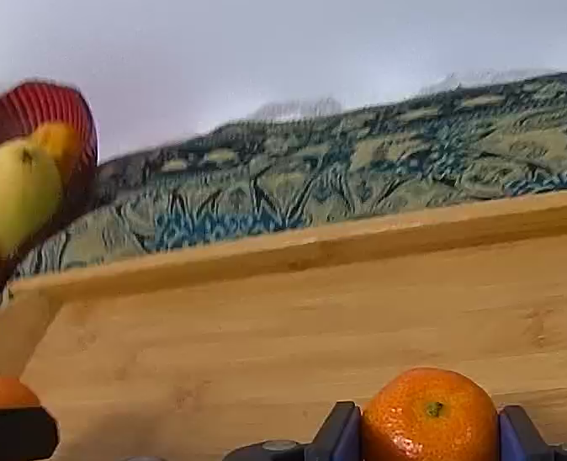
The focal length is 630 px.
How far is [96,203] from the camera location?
0.536m

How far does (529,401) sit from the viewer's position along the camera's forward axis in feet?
0.645

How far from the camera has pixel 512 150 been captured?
36.1 centimetres

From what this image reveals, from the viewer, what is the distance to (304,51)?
1.947 ft

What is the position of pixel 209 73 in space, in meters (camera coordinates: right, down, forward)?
(-0.082, -0.162, 0.641)

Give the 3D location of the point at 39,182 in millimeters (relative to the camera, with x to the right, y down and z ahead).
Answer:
(-191, -38, 460)

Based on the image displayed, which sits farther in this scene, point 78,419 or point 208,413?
point 78,419

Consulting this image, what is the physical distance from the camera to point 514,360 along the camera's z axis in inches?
8.41

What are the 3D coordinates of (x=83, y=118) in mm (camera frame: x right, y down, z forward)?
(-178, -97, 526)

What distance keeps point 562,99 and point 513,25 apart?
0.138 metres

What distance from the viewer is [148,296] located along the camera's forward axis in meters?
0.345

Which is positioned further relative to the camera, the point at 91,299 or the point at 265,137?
the point at 265,137

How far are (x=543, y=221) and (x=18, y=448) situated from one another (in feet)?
0.747

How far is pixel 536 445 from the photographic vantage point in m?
0.101

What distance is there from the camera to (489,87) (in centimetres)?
49.0

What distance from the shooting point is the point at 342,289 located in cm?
28.6

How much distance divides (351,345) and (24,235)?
0.318m

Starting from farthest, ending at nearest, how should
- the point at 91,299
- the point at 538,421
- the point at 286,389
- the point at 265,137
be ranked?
the point at 265,137 > the point at 91,299 > the point at 286,389 > the point at 538,421

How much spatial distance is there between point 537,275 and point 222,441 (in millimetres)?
146

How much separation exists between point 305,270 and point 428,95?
0.882 feet

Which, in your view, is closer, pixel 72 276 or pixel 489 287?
pixel 489 287

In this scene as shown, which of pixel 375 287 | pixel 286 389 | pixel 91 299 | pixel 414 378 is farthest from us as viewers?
pixel 91 299

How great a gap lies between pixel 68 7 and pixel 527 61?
1.604ft
